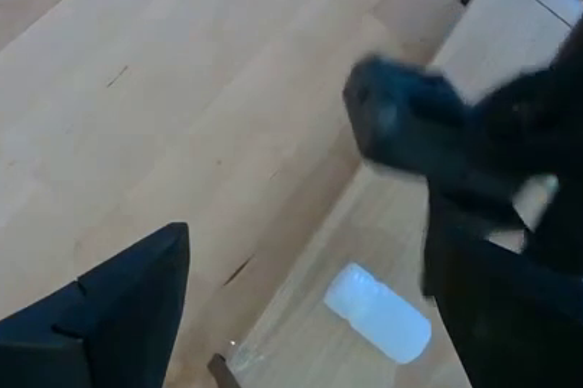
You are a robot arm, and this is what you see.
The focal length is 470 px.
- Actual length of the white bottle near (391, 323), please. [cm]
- 6.6cm
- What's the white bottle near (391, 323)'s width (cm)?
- 3.1cm
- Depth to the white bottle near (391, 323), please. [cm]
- 28.3cm
